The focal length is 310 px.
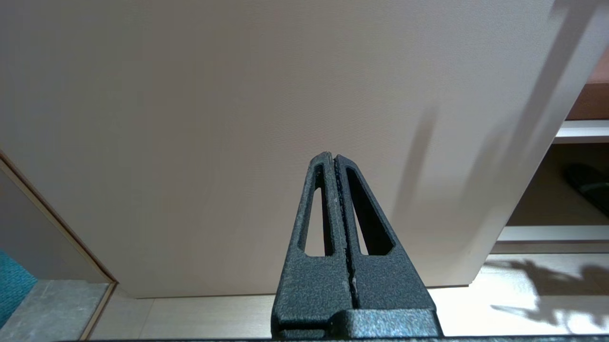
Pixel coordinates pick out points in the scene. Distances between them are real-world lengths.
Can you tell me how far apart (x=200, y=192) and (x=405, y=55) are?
42.7cm

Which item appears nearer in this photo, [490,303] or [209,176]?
[209,176]

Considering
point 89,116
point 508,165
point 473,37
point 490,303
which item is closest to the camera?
point 473,37

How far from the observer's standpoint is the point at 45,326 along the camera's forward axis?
2.723 feet

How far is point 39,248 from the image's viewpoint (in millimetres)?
797

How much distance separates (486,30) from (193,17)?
1.246ft

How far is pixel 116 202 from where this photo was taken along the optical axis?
24.15 inches

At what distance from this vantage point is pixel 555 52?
1.383 ft

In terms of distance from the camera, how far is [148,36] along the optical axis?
40.7 centimetres

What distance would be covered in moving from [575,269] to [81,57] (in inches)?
48.28

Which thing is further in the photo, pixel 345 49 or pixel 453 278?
pixel 453 278

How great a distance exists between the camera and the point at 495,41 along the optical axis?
41.1cm

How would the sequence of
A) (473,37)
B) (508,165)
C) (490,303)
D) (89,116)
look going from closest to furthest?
(473,37) → (89,116) → (508,165) → (490,303)

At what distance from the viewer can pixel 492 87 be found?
454 mm

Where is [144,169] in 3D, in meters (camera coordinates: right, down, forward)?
(-0.284, -0.008, 0.557)

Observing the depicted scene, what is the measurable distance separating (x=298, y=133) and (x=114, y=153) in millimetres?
321

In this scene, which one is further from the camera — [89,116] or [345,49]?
[89,116]

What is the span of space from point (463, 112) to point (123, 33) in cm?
50.2

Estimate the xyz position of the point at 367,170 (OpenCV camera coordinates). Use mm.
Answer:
(116, -8, 558)

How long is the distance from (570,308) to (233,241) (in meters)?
0.87

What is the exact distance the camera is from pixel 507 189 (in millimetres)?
595

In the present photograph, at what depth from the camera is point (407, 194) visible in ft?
1.97

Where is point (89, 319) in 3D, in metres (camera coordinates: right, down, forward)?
(-0.576, 0.394, 0.833)
